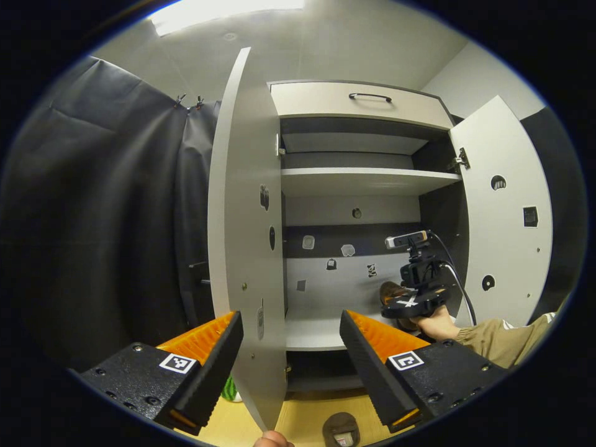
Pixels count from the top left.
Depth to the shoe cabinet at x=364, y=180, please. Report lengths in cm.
47.9
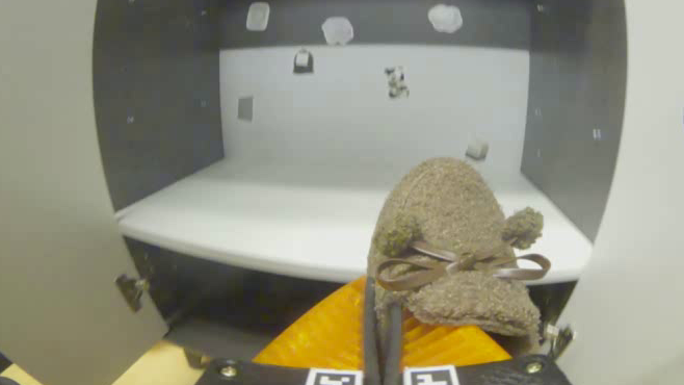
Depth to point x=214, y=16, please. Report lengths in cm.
43.3
